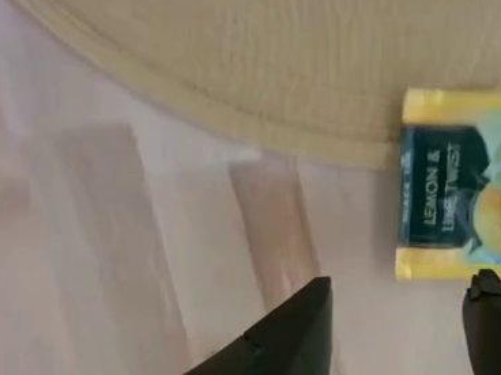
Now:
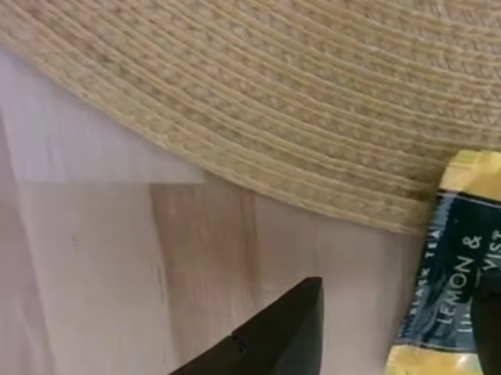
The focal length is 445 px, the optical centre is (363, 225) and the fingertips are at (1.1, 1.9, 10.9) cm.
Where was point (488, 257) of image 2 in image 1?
[449, 165]
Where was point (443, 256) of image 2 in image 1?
[416, 172]
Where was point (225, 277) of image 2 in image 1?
[285, 225]
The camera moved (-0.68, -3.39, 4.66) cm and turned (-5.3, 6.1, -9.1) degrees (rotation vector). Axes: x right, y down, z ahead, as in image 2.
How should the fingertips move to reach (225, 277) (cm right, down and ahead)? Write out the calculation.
In image 1: (285, 225)
Lens distortion: small
With the camera's turn undone = (285, 225) rotated by (5.3, -6.1, 9.1) degrees = (239, 167)
Parallax in y = 167 - 277 = -110 px
Pixels from centre = 167 - 225 = -58 px
Depth = (focal length * move down - pixels from centre * move ahead) / parallax = (445 * (-3.39) - (-58) * 4.66) / (-110) = (-1508.55 - (-270.28)) / (-110) = -1238.27 / (-110) = 11.3 cm
Right of the camera = (x - centre x) * depth / focal length = (225 - 363) * 11.3 / 445 = -3.5 cm
Down from the camera = (y - centre y) * depth / focal length = (277 - 225) * 11.3 / 445 = 1.3 cm
Offset = (right, down, depth) - fingertips = (-3.5, 1.3, 11.3) - (1.1, 1.9, 10.9) = (-4.6, -0.6, 0.4) cm
Is that point where the fingertips would close? maybe
